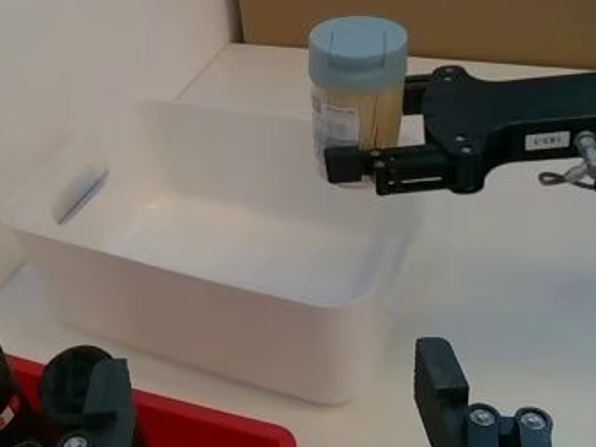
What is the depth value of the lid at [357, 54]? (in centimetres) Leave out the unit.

34.7

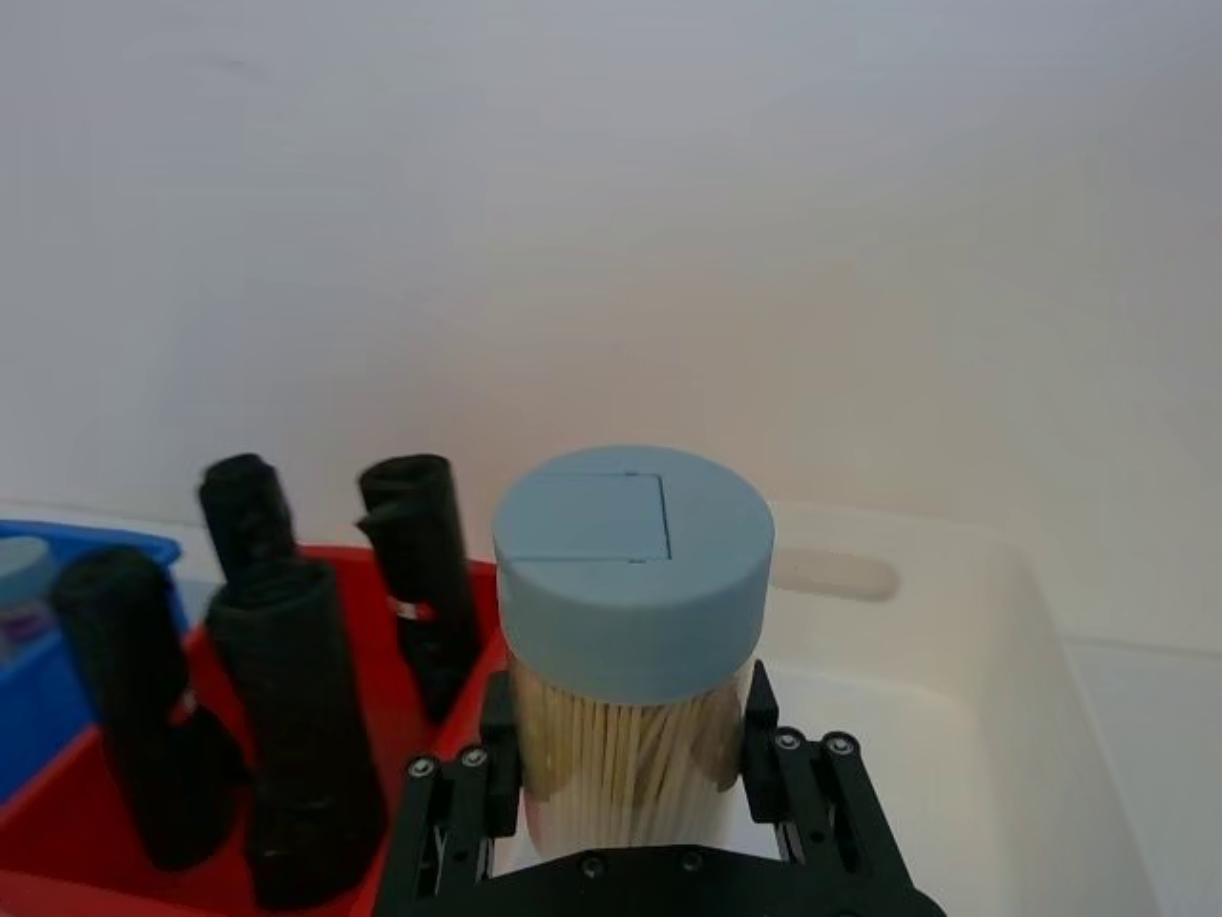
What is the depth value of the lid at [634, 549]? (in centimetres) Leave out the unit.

11.1

